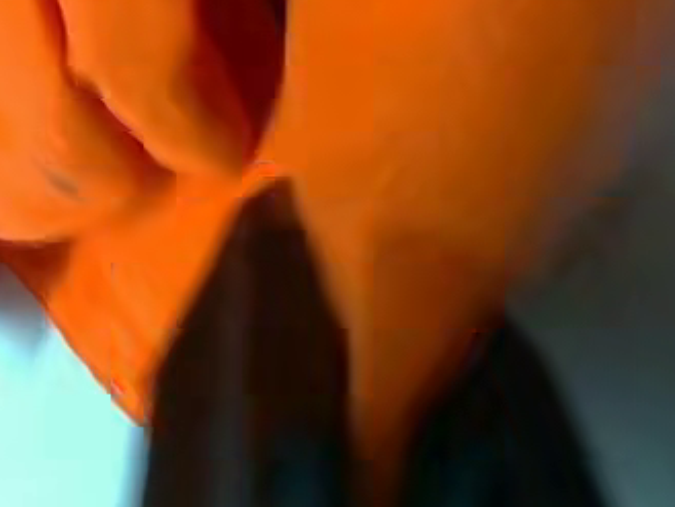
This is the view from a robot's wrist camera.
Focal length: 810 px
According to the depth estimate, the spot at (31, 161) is 0.096 meters from the camera.
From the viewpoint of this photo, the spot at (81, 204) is 0.099 meters away.
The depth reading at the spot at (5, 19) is 0.086 meters.
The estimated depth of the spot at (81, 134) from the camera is 0.091 meters.
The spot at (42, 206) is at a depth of 0.101 meters.
